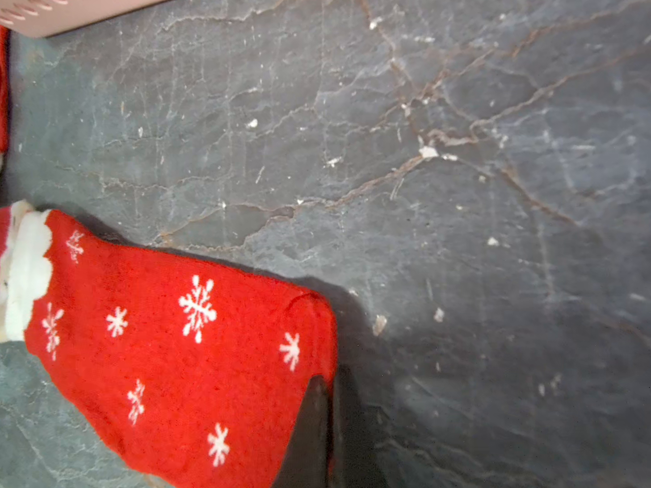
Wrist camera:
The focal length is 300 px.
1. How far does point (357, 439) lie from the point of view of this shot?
Estimated at 7.1 cm.
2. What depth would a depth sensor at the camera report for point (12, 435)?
Close to 19.5 cm.
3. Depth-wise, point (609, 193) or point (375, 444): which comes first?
Point (609, 193), it seems.
